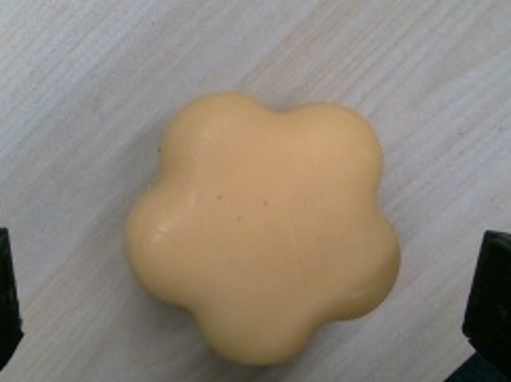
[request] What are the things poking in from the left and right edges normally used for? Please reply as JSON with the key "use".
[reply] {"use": "gripping and picking up objects"}
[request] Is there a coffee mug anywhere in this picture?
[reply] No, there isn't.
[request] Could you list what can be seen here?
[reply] There is a yellow-orange flower-shaped soap on a pale wood-grain surface, with two dark gripper tips at the sides.
[request] How wide does the hand have to open to take the soap at (x=262, y=224), in millimeters?
[reply] approximately 61 millimeters
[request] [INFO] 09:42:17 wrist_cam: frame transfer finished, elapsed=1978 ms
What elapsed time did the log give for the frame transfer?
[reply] The log gave an elapsed time of 1978 ms.
